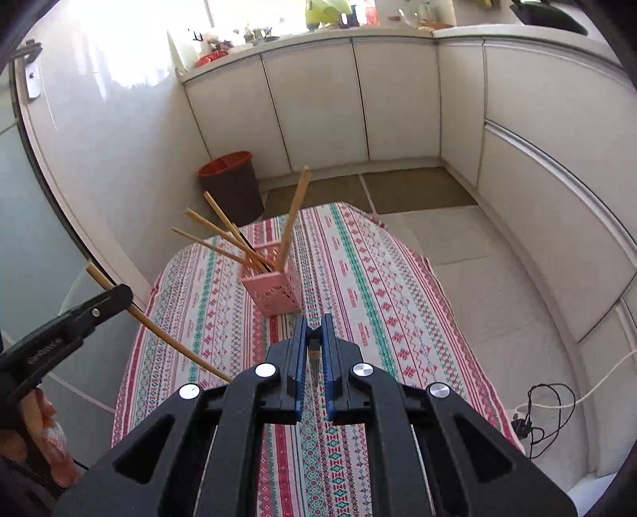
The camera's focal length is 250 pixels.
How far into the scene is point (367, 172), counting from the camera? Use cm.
123.1 cm
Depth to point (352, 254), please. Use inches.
18.8 in
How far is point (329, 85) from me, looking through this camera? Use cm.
88.5 cm
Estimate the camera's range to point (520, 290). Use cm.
58.5 cm
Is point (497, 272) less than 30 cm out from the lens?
No
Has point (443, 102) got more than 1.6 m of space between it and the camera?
No
